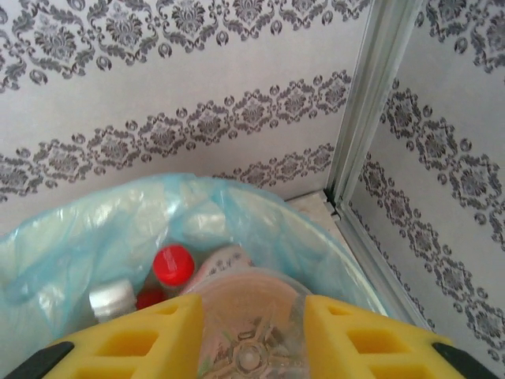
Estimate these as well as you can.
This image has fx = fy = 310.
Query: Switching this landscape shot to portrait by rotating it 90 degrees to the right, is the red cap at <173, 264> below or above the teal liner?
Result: above
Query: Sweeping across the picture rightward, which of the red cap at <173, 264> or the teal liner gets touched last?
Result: the teal liner
